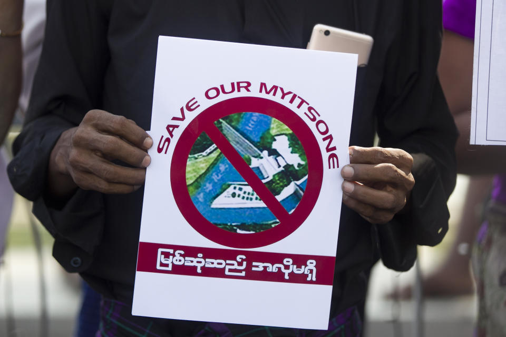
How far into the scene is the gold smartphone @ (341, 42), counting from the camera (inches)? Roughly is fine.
The gold smartphone @ (341, 42) sits about 39 in away.
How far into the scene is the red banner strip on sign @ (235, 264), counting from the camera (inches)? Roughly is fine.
The red banner strip on sign @ (235, 264) sits about 37 in away.
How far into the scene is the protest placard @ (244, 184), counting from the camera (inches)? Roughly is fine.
The protest placard @ (244, 184) sits about 37 in away.
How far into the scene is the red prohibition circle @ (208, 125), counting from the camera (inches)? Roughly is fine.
The red prohibition circle @ (208, 125) sits about 37 in away.
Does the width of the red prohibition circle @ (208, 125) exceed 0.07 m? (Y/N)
Y
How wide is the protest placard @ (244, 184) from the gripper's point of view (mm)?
Something like 209 mm.
